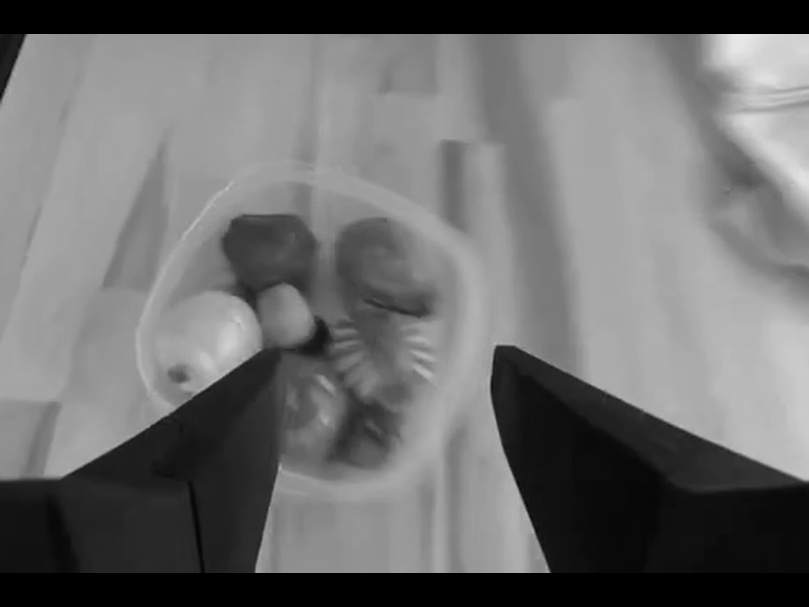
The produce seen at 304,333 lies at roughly 27.8 cm from the camera.
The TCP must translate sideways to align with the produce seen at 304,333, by 3.2 cm to the left.
